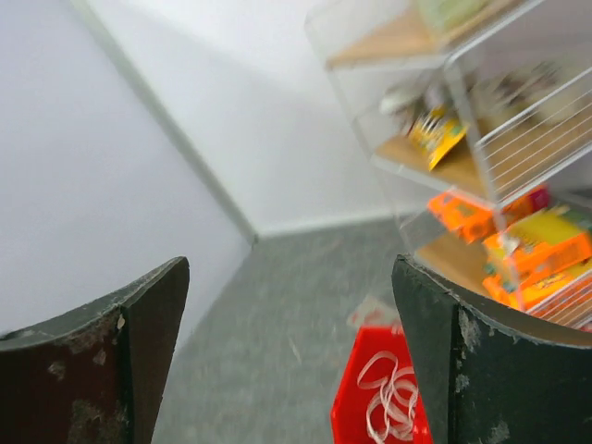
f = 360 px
What's the z-distance of point (553, 30) from the camera? [cm] Number only.
Answer: 48.1
Checking: how far is point (157, 287) from my camera right now? [cm] Number only.
Answer: 11.7
What distance separates point (496, 425) from point (158, 103)? [cm] Number only.
Answer: 112.5
